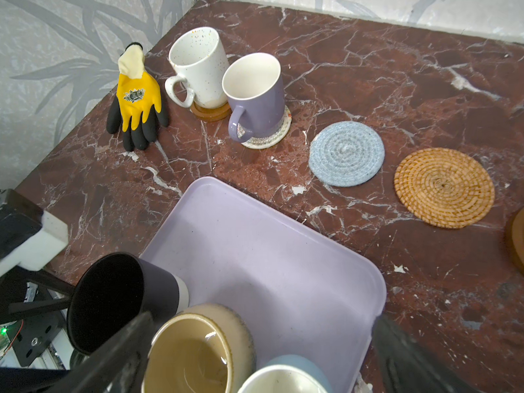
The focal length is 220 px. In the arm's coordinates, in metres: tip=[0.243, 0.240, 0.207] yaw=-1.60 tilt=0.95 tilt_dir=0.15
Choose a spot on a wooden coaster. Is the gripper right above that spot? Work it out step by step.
Wooden coaster: at (442, 184)
Where the gripper would land: (297, 319)
Gap right in the image ≈ 0.198 m
Gap up in the image ≈ 0.142 m
Image right, in the arm's axes = (cos(yaw), sin(yaw)) = (cos(-1.60), sin(-1.60)) = (-0.029, -1.000)
Image up, in the arm's axes = (-sin(yaw), cos(yaw)) = (1.000, -0.029)
Move = gap right · image right + gap up · image up = 0.198 · (-0.029, -1.000) + 0.142 · (1.000, -0.029) = (0.136, -0.202) m
Target = tip + move = (0.243, 0.240) + (0.136, -0.202) = (0.379, 0.038) m
Distance to move = √(0.136² + (-0.202)²) = 0.244 m
Lined up (within 0.02 m)? 0.244 ≥ 0.02, so no
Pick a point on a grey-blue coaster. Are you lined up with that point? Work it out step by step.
Grey-blue coaster: at (346, 156)
Where the gripper would land: (297, 319)
Gap right in the image ≈ 0.091 m
Gap up in the image ≈ 0.201 m
Image right, in the arm's axes = (cos(yaw), sin(yaw)) = (cos(-1.60), sin(-1.60)) = (-0.029, -1.000)
Image up, in the arm's axes = (-sin(yaw), cos(yaw)) = (1.000, -0.029)
Move = gap right · image right + gap up · image up = 0.091 · (-0.029, -1.000) + 0.201 · (1.000, -0.029) = (0.198, -0.097) m
Target = tip + move = (0.243, 0.240) + (0.198, -0.097) = (0.441, 0.143) m
Distance to move = √(0.198² + (-0.097)²) = 0.220 m
Lined up (within 0.02 m)? 0.220 ≥ 0.02, so no
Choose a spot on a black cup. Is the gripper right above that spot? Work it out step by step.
Black cup: at (124, 287)
Where the gripper would land: (297, 319)
Gap right in the image ≈ -0.203 m
Gap up in the image ≈ 0.034 m
Image right, in the arm's axes = (cos(yaw), sin(yaw)) = (cos(-1.60), sin(-1.60)) = (-0.029, -1.000)
Image up, in the arm's axes = (-sin(yaw), cos(yaw)) = (1.000, -0.029)
Move = gap right · image right + gap up · image up = -0.203 · (-0.029, -1.000) + 0.034 · (1.000, -0.029) = (0.040, 0.202) m
Target = tip + move = (0.243, 0.240) + (0.040, 0.202) = (0.283, 0.442) m
Distance to move = √(0.040² + 0.202²) = 0.206 m
Lined up (within 0.02 m)? 0.206 ≥ 0.02, so no
